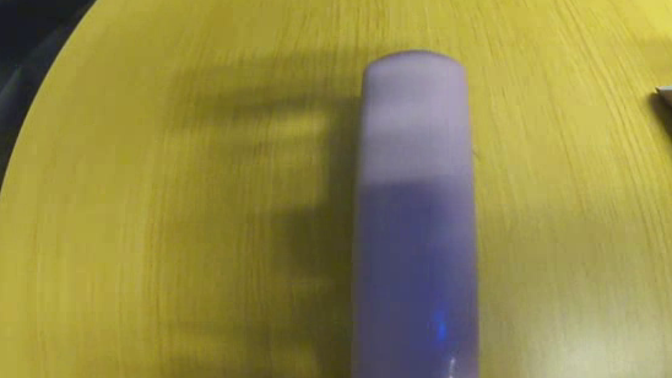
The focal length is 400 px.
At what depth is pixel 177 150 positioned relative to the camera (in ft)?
0.711

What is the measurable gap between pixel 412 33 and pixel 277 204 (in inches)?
5.15

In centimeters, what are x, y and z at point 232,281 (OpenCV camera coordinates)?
(-5.1, 4.9, 18.0)

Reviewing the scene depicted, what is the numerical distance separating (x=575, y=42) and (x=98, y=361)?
0.353 metres

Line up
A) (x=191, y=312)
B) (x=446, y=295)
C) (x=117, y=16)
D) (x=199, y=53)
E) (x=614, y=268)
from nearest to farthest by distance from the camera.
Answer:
(x=446, y=295)
(x=614, y=268)
(x=191, y=312)
(x=199, y=53)
(x=117, y=16)

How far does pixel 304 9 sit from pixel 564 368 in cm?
27.3

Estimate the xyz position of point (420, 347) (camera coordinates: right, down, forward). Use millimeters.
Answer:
(23, 52, 103)

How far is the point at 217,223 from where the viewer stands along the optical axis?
19.2cm

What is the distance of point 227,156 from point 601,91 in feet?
0.669

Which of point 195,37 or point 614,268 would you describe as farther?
point 195,37

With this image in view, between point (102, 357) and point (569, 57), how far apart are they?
334 mm

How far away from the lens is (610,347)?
12.7 centimetres

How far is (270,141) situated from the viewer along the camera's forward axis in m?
0.201

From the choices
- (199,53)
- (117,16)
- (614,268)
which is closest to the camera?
(614,268)

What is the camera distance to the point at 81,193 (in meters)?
0.231

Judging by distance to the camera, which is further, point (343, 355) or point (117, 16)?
point (117, 16)

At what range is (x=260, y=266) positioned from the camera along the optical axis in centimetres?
17.8

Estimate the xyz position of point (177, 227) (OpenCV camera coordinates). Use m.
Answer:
(-0.086, 0.021, 0.198)

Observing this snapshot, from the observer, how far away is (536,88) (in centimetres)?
17.7

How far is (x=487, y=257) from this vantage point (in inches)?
6.10

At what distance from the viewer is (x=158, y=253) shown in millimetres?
196

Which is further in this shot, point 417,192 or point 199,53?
point 199,53

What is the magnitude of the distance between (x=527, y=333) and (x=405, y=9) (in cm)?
21.3
